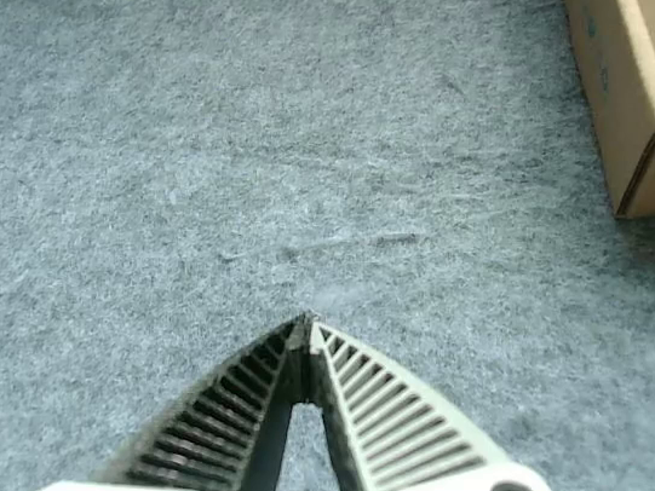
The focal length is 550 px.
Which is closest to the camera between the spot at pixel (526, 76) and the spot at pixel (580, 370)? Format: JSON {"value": "spot at pixel (580, 370)"}
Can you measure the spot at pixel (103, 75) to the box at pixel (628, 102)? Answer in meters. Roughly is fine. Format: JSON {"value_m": 0.24}
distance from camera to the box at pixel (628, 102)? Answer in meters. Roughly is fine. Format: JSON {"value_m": 0.15}
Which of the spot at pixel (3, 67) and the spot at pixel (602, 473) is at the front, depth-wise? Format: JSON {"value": "spot at pixel (602, 473)"}
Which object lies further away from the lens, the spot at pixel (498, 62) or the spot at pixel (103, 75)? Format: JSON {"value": "spot at pixel (103, 75)"}
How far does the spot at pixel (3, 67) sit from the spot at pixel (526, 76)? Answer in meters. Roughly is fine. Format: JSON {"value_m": 0.28}
